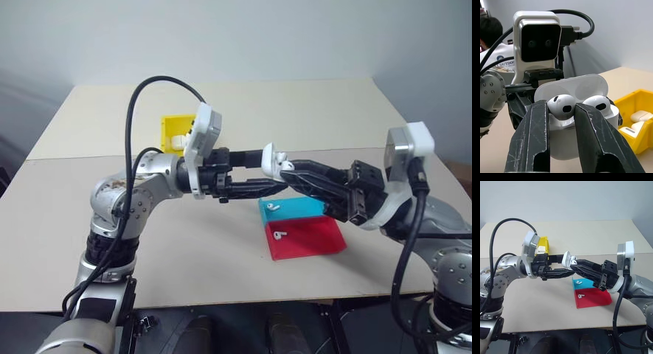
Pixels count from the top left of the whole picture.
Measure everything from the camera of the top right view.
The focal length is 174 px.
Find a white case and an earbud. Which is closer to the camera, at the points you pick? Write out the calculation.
White case: at (563, 143), depth ≈ 11.5 cm
Earbud: at (560, 107), depth ≈ 9.5 cm
Compare the depths: 9.5 < 11.5
Closer: earbud
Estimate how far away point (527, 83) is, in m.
0.177
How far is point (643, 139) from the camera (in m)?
0.326
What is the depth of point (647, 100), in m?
0.449
